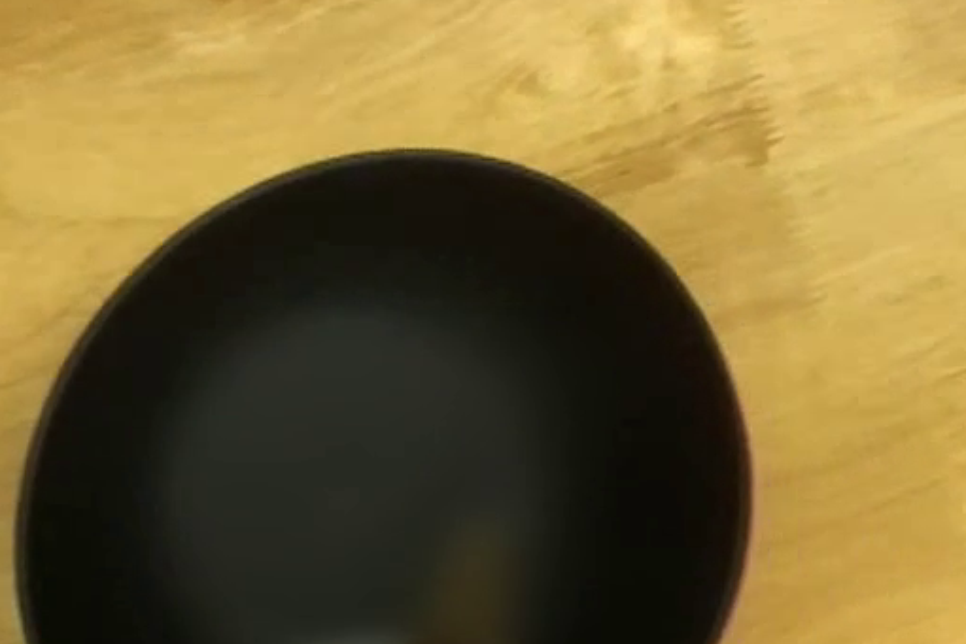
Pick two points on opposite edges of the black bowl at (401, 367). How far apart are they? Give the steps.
Actual size ≈ 17.1 cm
Edge pixels: (45, 415), (749, 476)
Size in the image = √((749 − 45)² + (476 − 415)²) = 707 px
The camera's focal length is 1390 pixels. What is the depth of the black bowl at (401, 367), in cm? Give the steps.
Distance from the camera = focal length × actual size ÷ size in the image = 1390 × 17.1 ÷ 707 = 33.6 cm
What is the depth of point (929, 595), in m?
0.431
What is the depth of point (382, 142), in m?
0.383
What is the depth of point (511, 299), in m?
0.364
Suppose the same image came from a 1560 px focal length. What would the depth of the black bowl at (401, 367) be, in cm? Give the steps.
Distance from the camera = focal length × actual size ÷ size in the image = 1560 × 17.1 ÷ 707 = 37.7 cm
